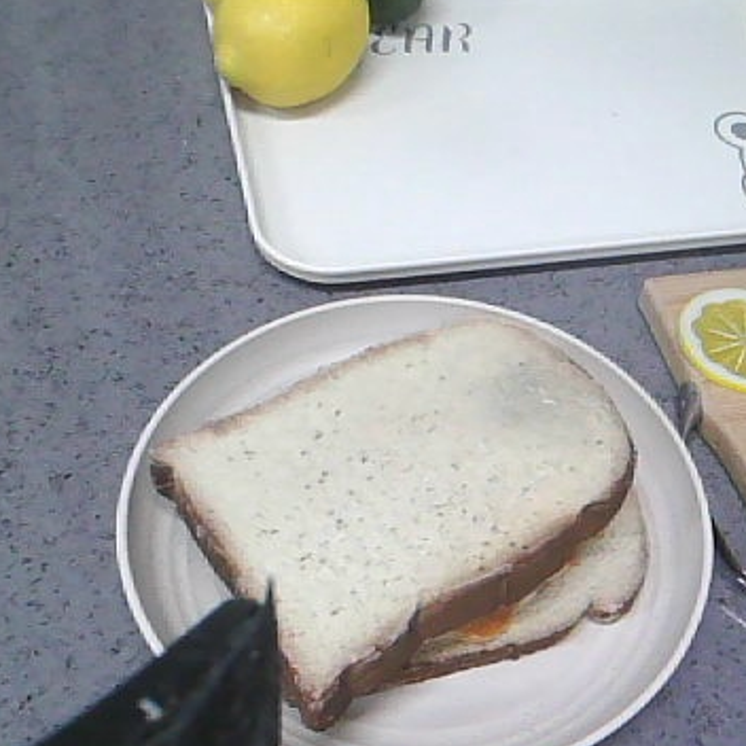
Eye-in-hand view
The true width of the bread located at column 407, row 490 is 5.4 inches.
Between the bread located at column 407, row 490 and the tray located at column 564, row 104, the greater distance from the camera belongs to the tray.
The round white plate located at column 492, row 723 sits 12.9 inches from the camera.
